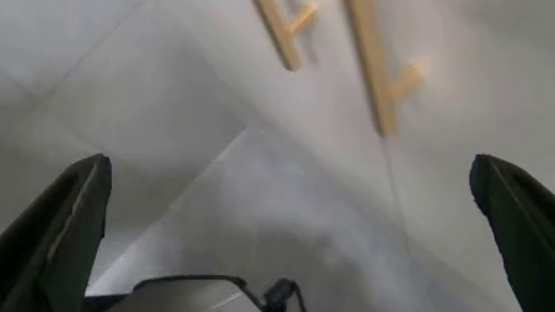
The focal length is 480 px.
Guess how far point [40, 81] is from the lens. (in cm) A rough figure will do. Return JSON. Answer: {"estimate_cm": 80}
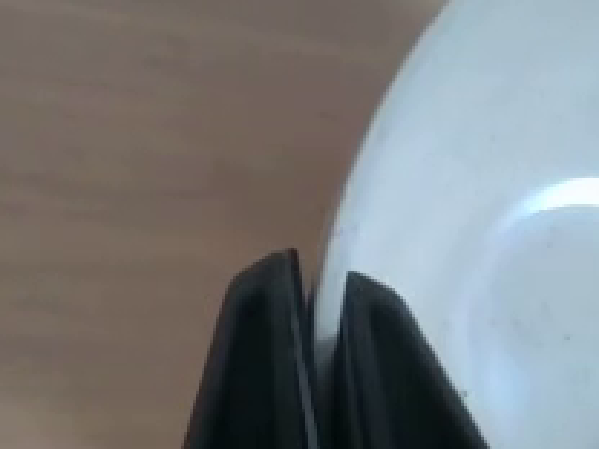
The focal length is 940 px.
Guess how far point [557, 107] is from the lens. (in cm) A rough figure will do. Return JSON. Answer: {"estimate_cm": 18}
